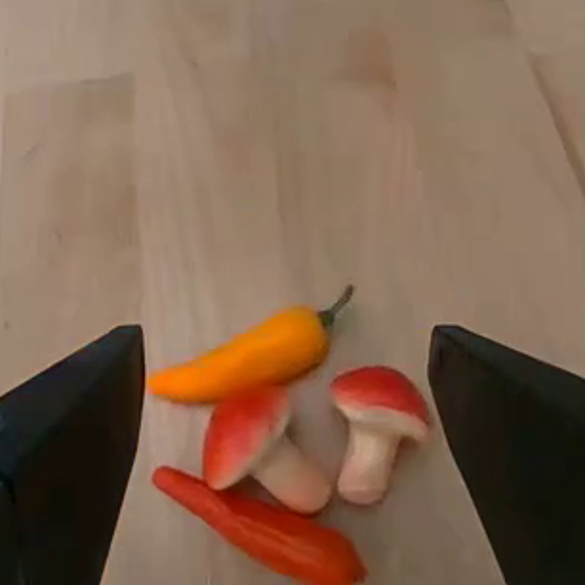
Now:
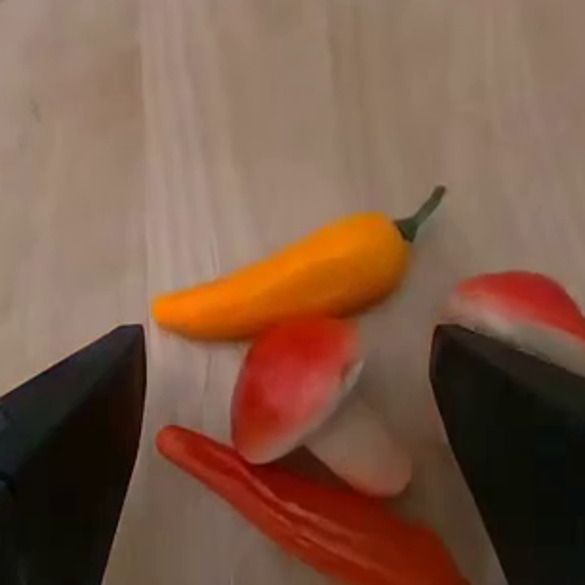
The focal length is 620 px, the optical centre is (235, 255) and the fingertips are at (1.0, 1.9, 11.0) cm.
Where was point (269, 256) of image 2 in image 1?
[230, 340]
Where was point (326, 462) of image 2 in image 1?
[267, 486]
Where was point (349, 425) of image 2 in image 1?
[282, 460]
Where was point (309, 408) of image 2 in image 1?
[254, 448]
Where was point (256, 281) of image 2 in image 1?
[221, 359]
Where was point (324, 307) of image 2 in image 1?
[265, 379]
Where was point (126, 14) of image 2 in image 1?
[125, 161]
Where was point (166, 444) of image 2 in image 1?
[158, 479]
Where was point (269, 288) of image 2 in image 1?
[229, 365]
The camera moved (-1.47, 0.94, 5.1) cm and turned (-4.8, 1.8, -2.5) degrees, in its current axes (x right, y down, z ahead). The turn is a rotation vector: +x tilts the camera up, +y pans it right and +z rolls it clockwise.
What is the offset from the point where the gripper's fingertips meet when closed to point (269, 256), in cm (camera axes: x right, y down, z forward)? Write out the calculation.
Match in image 1: (230, 340)
Lens distortion: small
With the camera's turn undone = (230, 340) rotated by (4.8, -1.8, 2.5) degrees = (208, 287)
Parallax in x = 208 - 269 = -61 px
Pixels from centre = 208 - 235 = -27 px
Depth = (focal length * move right - pixels from centre * move ahead) / parallax = (620 * (-1.47) - (-27) * 5.1) / (-61) = (-911.4 - (-137.7)) / (-61) = -773.7 / (-61) = 12.7 cm
Right of the camera = (x - centre x) * depth / focal length = (269 - 235) * 12.7 / 620 = 0.7 cm
Down from the camera = (y - centre y) * depth / focal length = (256 - 255) * 12.7 / 620 = 0.0 cm
Offset = (right, down, depth) - fingertips = (0.7, 0.0, 12.7) - (1.0, 1.9, 11.0) = (-0.3, -1.9, 1.7) cm
Between the fingers? no
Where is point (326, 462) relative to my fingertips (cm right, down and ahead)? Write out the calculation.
Match in image 1: (267, 486)
Lens distortion: small
With the camera's turn undone = (267, 486) rotated by (4.8, -1.8, 2.5) degrees = (238, 429)
Parallax in x = 238 - 326 = -88 px
Pixels from centre = 238 - 235 = 3 px
Depth = (focal length * move right - pixels from centre * move ahead) / parallax = (620 * (-1.47) - 3 * 5.1) / (-88) = (-911.4 - 15.3) / (-88) = -926.7 / (-88) = 10.5 cm
Right of the camera = (x - centre x) * depth / focal length = (326 - 235) * 10.5 / 620 = 1.5 cm
Down from the camera = (y - centre y) * depth / focal length = (462 - 255) * 10.5 / 620 = 3.5 cm
Offset = (right, down, depth) - fingertips = (1.5, 3.5, 10.5) - (1.0, 1.9, 11.0) = (0.5, 1.6, -0.5) cm
Between the fingers? maybe
